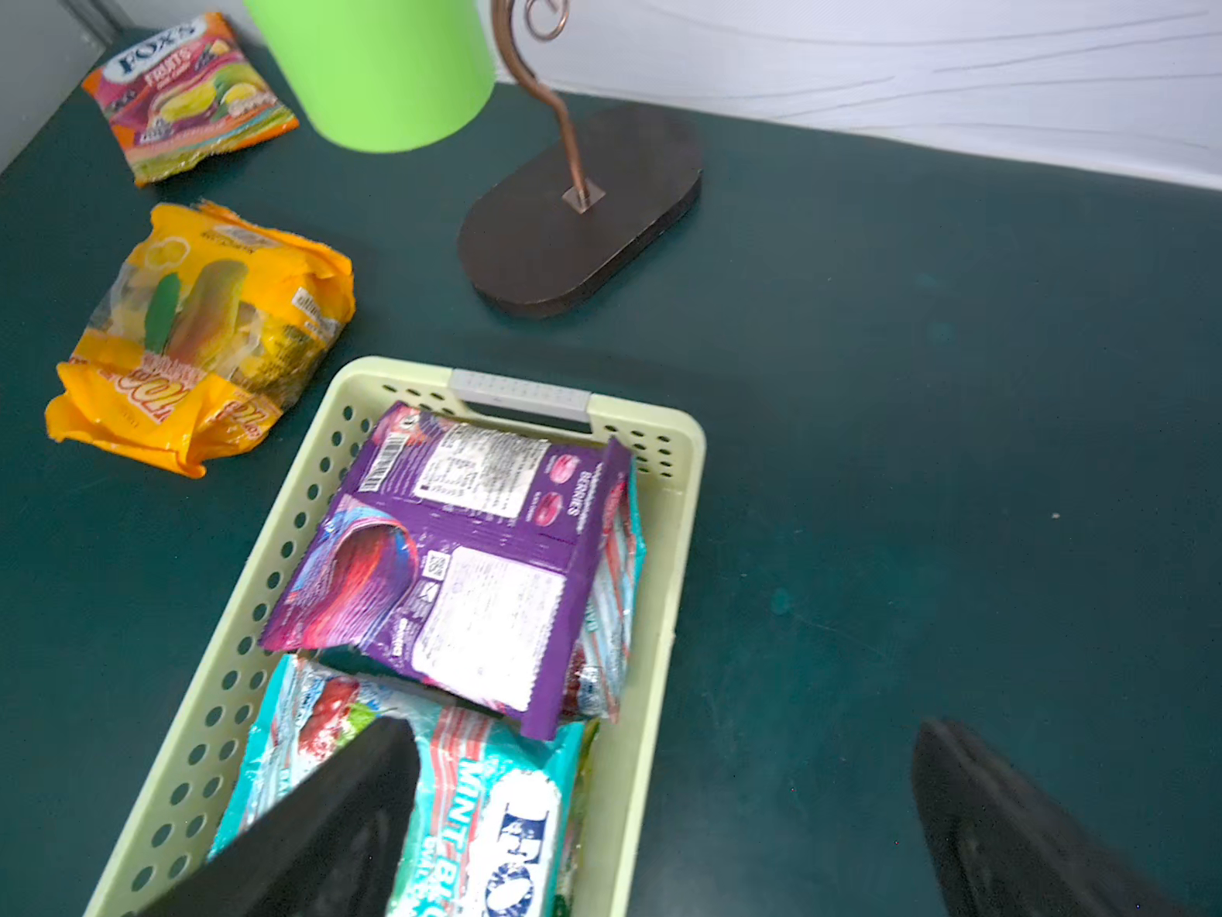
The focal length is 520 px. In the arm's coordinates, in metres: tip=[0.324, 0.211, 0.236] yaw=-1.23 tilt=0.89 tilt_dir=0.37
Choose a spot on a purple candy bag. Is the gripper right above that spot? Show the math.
Purple candy bag: at (445, 572)
Spot straight below the gripper: (673, 723)
Offset right in the picture ~ -0.114 m
Offset up in the picture ~ 0.065 m
Picture right, in the arm's axes = (cos(yaw), sin(yaw)) = (cos(-1.23), sin(-1.23)) = (0.334, -0.942)
Picture up, in the arm's axes = (-sin(yaw), cos(yaw)) = (0.942, 0.334)
Move = offset right * picture right + offset up * picture up = -0.114 * (0.334, -0.942) + 0.065 * (0.942, 0.334) = (0.023, 0.129) m
New position = tip + move = (0.324, 0.211) + (0.023, 0.129) = (0.347, 0.340) m
Distance to move = sqrt(0.023**2 + 0.129**2) = 0.131 m
Lined up (within 0.02 m)? 0.131 >= 0.02, so no
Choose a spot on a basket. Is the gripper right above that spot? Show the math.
Basket: at (171, 824)
Spot straight below the gripper: (673, 723)
Offset right in the picture ~ -0.222 m
Offset up in the picture ~ -0.038 m
Picture right, in the arm's axes = (cos(yaw), sin(yaw)) = (cos(-1.23), sin(-1.23)) = (0.334, -0.942)
Picture up, in the arm's axes = (-sin(yaw), cos(yaw)) = (0.942, 0.334)
Move = offset right * picture right + offset up * picture up = -0.222 * (0.334, -0.942) + (-0.038) * (0.942, 0.334) = (-0.110, 0.196) m
New position = tip + move = (0.324, 0.211) + (-0.110, 0.196) = (0.214, 0.407) m
Distance to move = sqrt((-0.110)**2 + 0.196**2) = 0.225 m
Lined up (within 0.02 m)? 0.225 >= 0.02, so no
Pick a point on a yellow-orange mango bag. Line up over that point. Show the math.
Yellow-orange mango bag: at (217, 321)
Spot straight below the gripper: (673, 723)
Offset right in the picture ~ -0.298 m
Offset up in the picture ~ 0.221 m
Picture right, in the arm's axes = (cos(yaw), sin(yaw)) = (cos(-1.23), sin(-1.23)) = (0.334, -0.942)
Picture up, in the arm's axes = (-sin(yaw), cos(yaw)) = (0.942, 0.334)
Move = offset right * picture right + offset up * picture up = -0.298 * (0.334, -0.942) + 0.221 * (0.942, 0.334) = (0.109, 0.355) m
New position = tip + move = (0.324, 0.211) + (0.109, 0.355) = (0.433, 0.566) m
Distance to move = sqrt(0.109**2 + 0.355**2) = 0.371 m
Lined up before moving (within 0.02 m)? 0.371 >= 0.02, so no
